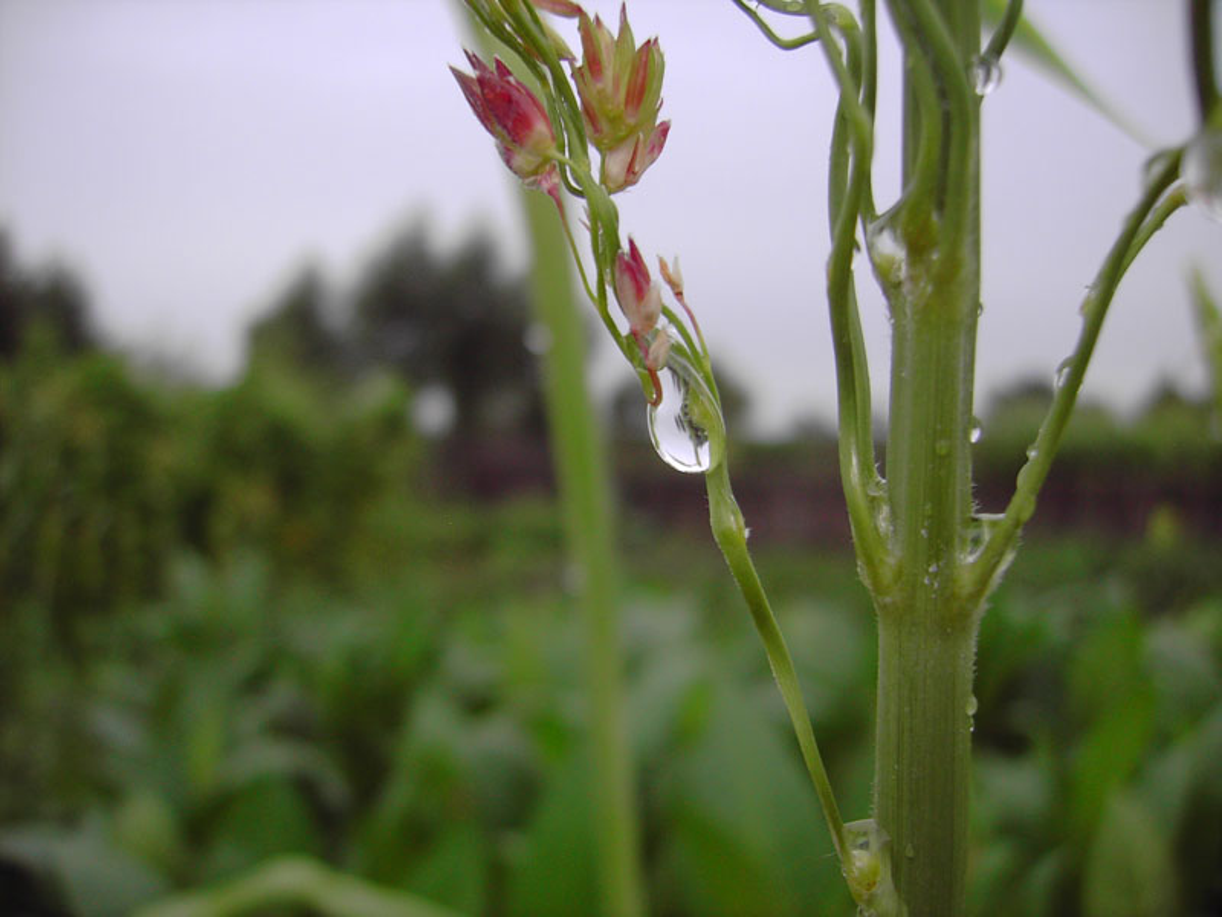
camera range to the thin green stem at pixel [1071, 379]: 4.0 centimetres
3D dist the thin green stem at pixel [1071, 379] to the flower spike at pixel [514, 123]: 2.0 centimetres
